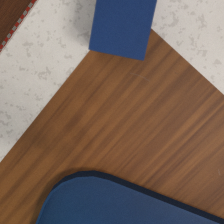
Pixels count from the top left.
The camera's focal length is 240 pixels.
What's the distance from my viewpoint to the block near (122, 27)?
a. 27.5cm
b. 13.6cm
b

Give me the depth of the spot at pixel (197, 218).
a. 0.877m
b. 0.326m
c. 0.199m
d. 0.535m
c

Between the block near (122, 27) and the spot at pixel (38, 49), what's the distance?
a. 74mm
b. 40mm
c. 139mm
a

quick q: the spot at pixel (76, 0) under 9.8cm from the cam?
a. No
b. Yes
a

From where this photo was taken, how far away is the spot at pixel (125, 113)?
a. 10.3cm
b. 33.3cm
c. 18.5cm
c

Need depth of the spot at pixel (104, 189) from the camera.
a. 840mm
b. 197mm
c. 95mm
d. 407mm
b

